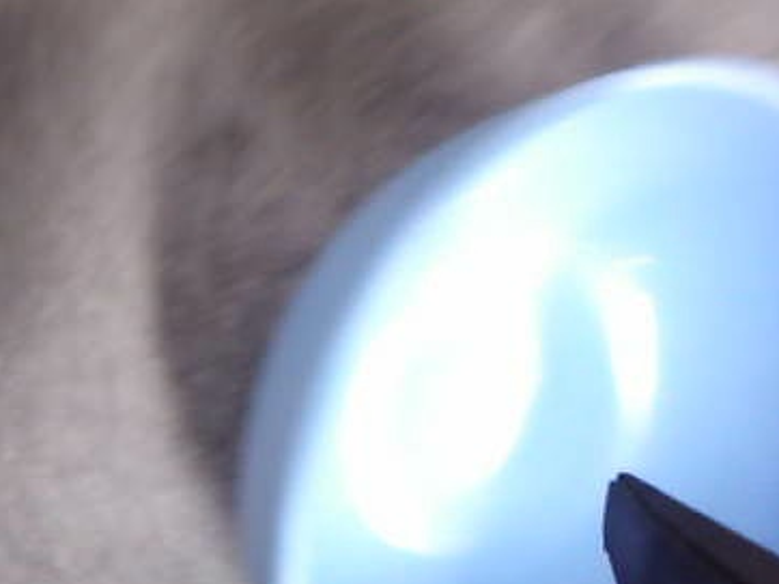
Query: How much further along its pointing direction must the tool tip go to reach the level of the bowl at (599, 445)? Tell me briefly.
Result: Approximately 7.3 cm.
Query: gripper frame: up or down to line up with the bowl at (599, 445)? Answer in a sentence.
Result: Move down.
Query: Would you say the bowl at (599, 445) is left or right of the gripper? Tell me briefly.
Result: Right for the bowl at (599, 445).
